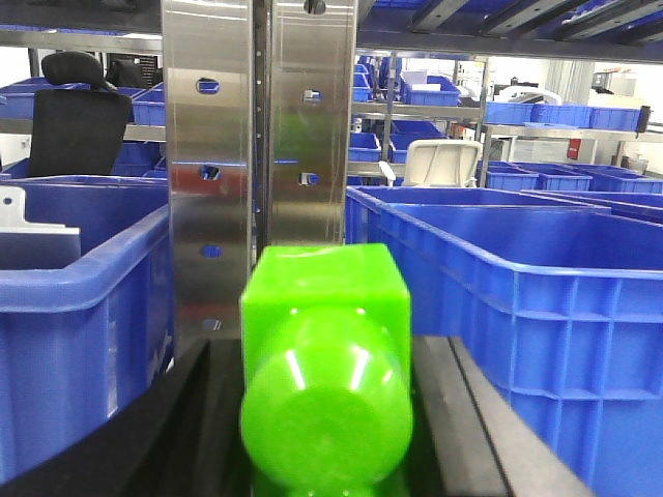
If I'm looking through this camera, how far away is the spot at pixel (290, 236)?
I'd estimate 0.312 metres.

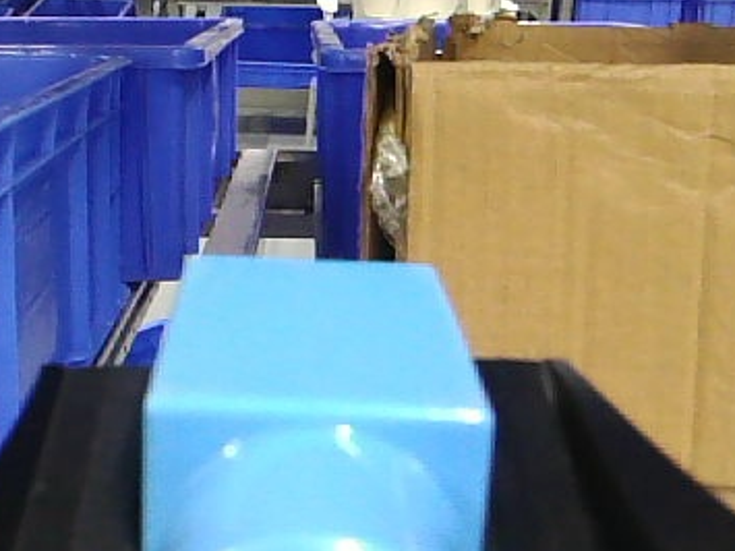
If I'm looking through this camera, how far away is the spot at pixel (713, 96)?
I'd estimate 0.370 metres.

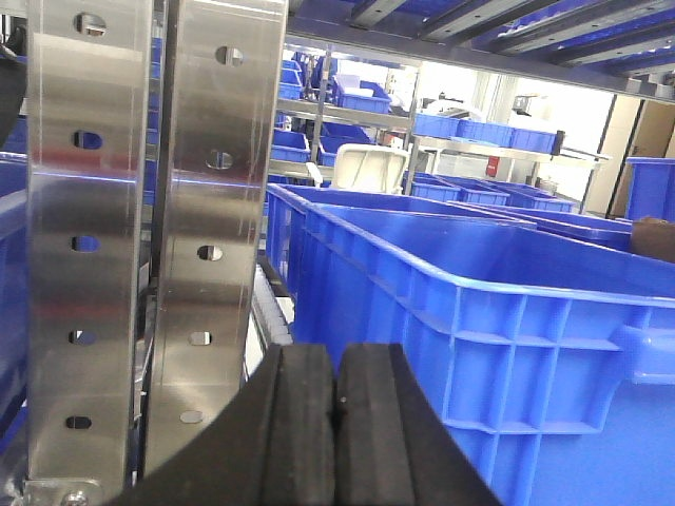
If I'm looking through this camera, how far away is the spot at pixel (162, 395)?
I'd estimate 0.269 metres.

